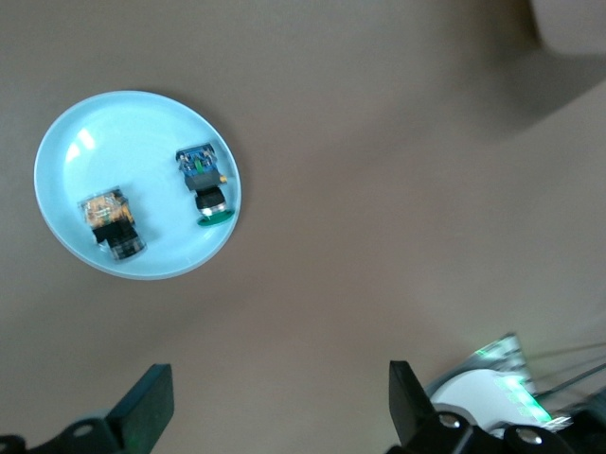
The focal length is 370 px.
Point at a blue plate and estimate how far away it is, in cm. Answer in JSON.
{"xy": [118, 137], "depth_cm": 34.8}
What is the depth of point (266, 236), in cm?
41.9
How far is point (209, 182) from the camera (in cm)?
35.4
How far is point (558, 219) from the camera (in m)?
0.509
